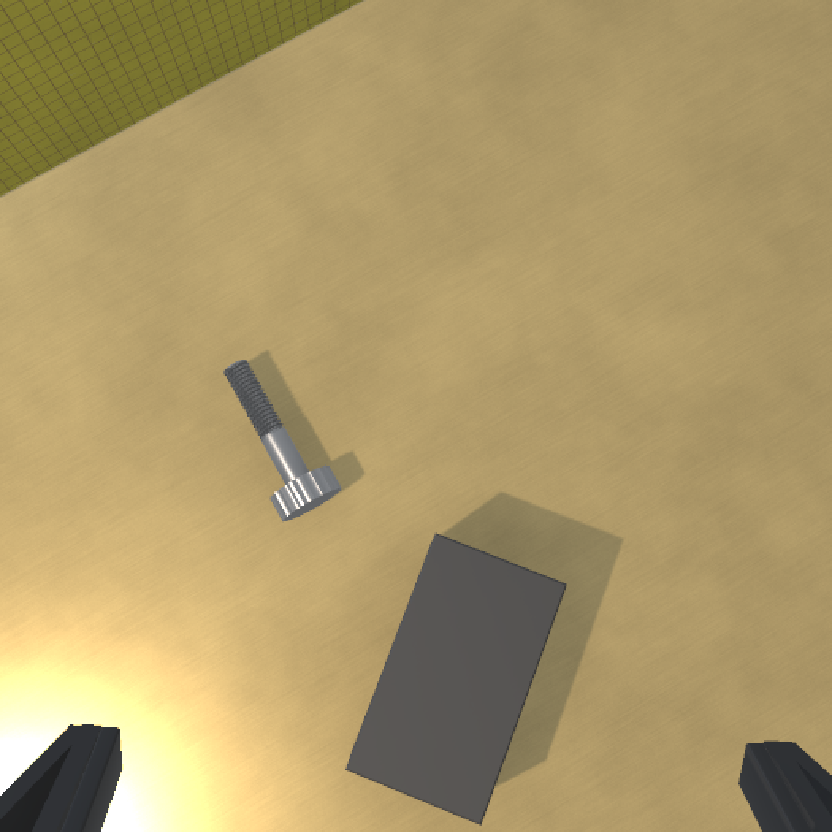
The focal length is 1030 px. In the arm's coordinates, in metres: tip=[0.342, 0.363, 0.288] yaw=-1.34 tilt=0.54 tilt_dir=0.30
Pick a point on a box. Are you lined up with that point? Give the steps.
Box: pixel (457, 679)
Where the gripper would land: (410, 656)
Error right in the picture ≈ 0.018 m
Error up in the picture ≈ -0.007 m
Picture right, in the arm's axes = (cos(yaw), sin(yaw)) = (cos(-1.34), sin(-1.34)) = (0.229, -0.973)
Picture up, in the arm's axes = (-sin(yaw), cos(yaw)) = (0.973, 0.229)
Move = error right · picture right + error up · picture up = 0.018 · (0.229, -0.973) + (-0.007) · (0.973, 0.229) = (-0.003, -0.019) m
Goal = tip + move = (0.342, 0.363) + (-0.003, -0.019) = (0.339, 0.344) m
Length of the move = √((-0.003)² + (-0.019)²) = 0.019 m
Lined up (within 0.02 m)? 0.019 < 0.02, so yes
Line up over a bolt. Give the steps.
Bolt: pixel (281, 449)
Where the gripper would land: (410, 656)
Error right in the picture ≈ -0.056 m
Error up in the picture ≈ 0.083 m
Picture right, in the arm's axes = (cos(yaw), sin(yaw)) = (cos(-1.34), sin(-1.34)) = (0.229, -0.973)
Picture up, in the arm's axes = (-sin(yaw), cos(yaw)) = (0.973, 0.229)
Move = error right · picture right + error up · picture up = -0.056 · (0.229, -0.973) + 0.083 · (0.973, 0.229) = (0.068, 0.073) m
Goal = tip + move = (0.342, 0.363) + (0.068, 0.073) = (0.410, 0.436) m
Length of the move = √(0.068² + 0.073²) = 0.100 m
Lined up already (within 0.02 m)? 0.100 ≥ 0.02, so no
